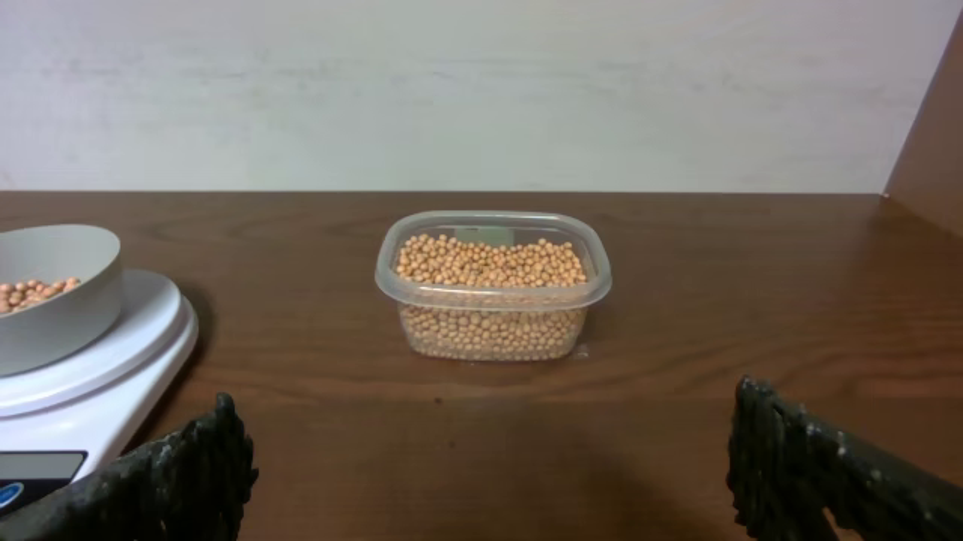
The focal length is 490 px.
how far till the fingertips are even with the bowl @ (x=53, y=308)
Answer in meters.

0.163 m

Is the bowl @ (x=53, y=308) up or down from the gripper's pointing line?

down

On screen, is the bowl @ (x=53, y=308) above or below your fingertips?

above

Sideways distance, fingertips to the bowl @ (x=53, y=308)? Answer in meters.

0.238 m to the left

